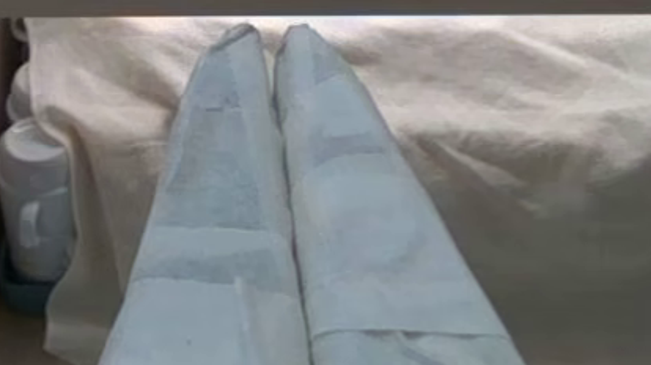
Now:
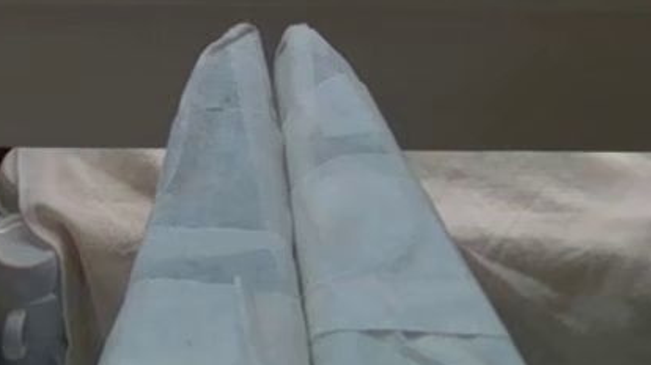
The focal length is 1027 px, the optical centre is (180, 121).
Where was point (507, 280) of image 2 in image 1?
[475, 171]
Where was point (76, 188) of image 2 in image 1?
[83, 93]
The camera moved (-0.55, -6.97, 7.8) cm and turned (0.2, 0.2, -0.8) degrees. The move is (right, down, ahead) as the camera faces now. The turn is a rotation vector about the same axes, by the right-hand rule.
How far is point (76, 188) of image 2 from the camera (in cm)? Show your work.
In image 1: (83, 93)
Lens distortion: small
With the camera's turn undone = (83, 93) rotated by (-0.2, -0.2, 0.8) degrees = (80, 95)
Parallax in y = 95 - 188 = -93 px
Pixels from centre = 95 - 121 = -26 px
Depth = (focal length * move down - pixels from centre * move ahead) / parallax = (1027 * (-6.97) - (-26) * 7.8) / (-93) = (-7158.19 - (-202.8)) / (-93) = -6955.39 / (-93) = 74.8 cm
